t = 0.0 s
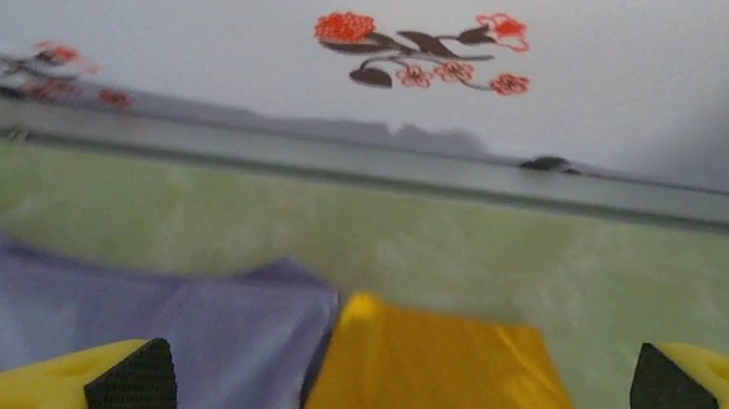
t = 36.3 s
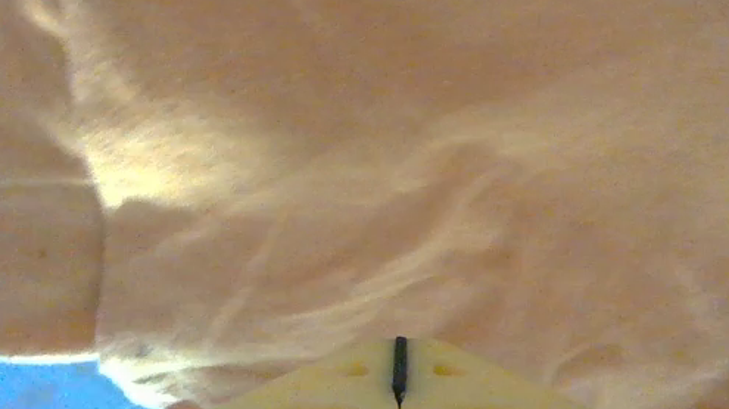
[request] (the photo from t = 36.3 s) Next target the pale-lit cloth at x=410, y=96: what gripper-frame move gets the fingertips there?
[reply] Right: 0.1 cm; up: 2.3 cm; forward: 4.4 cm.
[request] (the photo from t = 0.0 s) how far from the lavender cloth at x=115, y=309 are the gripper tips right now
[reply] About 24.7 cm.
